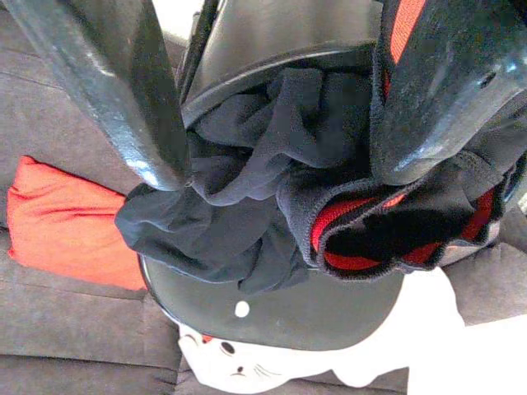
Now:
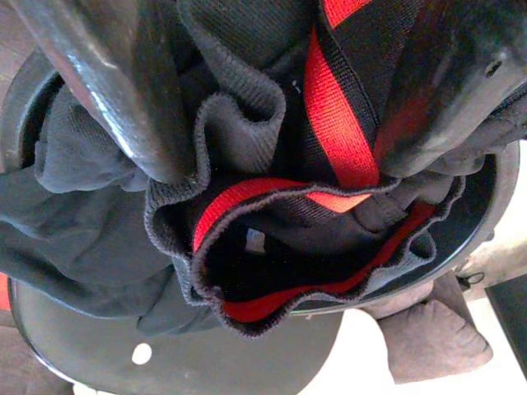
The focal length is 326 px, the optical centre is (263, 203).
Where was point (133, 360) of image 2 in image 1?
[236, 314]
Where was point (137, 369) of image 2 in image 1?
[239, 320]
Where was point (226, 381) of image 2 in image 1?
[309, 326]
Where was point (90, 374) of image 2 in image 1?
[206, 326]
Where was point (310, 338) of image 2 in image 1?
[378, 287]
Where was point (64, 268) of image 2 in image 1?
[187, 250]
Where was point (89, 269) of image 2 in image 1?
[203, 249]
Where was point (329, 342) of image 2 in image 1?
[396, 290]
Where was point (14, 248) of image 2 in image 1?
[154, 240]
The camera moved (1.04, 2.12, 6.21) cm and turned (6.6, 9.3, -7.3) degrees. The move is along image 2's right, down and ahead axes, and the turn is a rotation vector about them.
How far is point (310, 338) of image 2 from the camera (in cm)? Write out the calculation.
In image 1: (378, 287)
Lens distortion: small
Corrected for the turn = (378, 287) rotated by (-6.6, -9.3, 7.3) degrees = (311, 335)
Disparity in y = 335 - 338 = -3 px, too small to triangulate
Depth by eye ≈ 43.4 cm
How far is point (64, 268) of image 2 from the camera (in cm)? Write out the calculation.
In image 1: (187, 250)
Lens distortion: small
Corrected for the turn = (187, 250) rotated by (-6.6, -9.3, 7.3) degrees = (118, 278)
Disparity in x = 118 - 64 = 54 px
Pixels from centre = 118 - 263 = -145 px
Depth = (focal length * move right - pixels from centre * move ahead) / disparity = (326 * 1.04 - (-145) * 6.21) / 54 = (339.04 - (-900.45)) / 54 = 1239.49 / 54 = 23.0 cm
